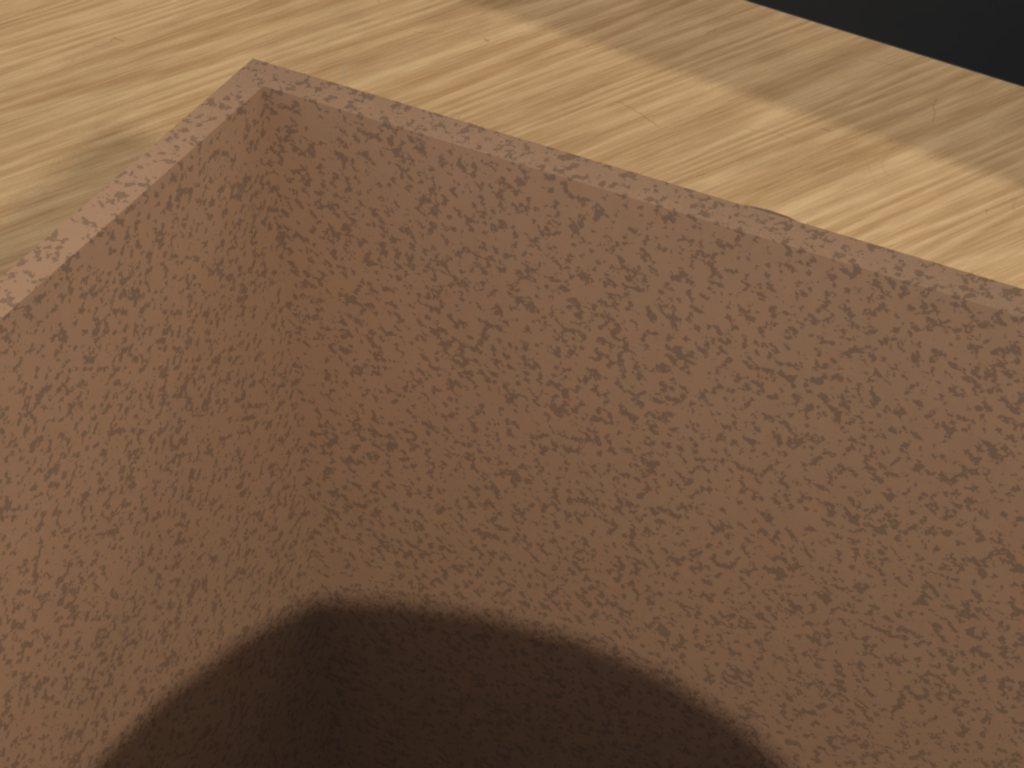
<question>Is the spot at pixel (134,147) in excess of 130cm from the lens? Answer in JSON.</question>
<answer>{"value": false}</answer>
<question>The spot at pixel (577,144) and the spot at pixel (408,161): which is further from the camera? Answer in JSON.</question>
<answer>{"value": "spot at pixel (577,144)"}</answer>
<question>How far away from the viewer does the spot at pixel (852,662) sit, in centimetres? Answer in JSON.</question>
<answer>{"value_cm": 40.2}</answer>
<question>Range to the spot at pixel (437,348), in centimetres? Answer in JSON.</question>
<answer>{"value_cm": 40.7}</answer>
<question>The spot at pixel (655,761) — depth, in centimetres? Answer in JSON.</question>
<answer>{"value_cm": 44.9}</answer>
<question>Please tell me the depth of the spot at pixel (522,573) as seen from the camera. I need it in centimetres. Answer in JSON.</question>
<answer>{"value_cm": 43.4}</answer>
